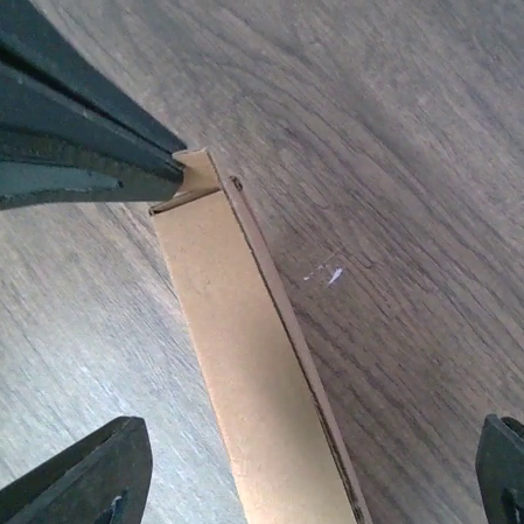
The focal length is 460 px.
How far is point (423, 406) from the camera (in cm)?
26.6
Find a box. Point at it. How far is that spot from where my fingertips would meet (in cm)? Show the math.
Where the fingertips would meet: at (314, 444), depth ≈ 9.5 cm
Box: at (298, 483), depth ≈ 13.2 cm
Forward = object depth − fingertip depth = 13.2 − 9.5 = 3.7 cm
Right of the fingertips ≈ -0.4 cm
Down from the fingertips ≈ 2.5 cm
Total distance = √(forward² + right² + down²) = √(3.7² + (-0.4)² + 2.5²) = 4.5 cm
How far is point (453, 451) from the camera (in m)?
0.263
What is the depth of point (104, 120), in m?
0.108
